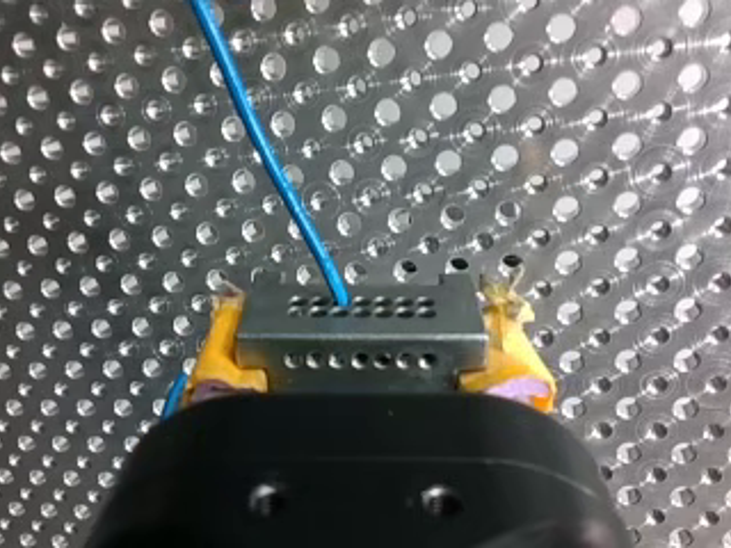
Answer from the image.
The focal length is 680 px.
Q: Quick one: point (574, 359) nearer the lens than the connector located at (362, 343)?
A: no
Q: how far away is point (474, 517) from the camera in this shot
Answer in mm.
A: approximately 71 millimetres
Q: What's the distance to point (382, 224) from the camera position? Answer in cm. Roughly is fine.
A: approximately 26 centimetres
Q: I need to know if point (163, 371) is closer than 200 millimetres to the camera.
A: no
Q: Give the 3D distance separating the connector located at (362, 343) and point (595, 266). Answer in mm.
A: approximately 158 millimetres
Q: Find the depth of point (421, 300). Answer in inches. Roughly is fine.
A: approximately 5 inches
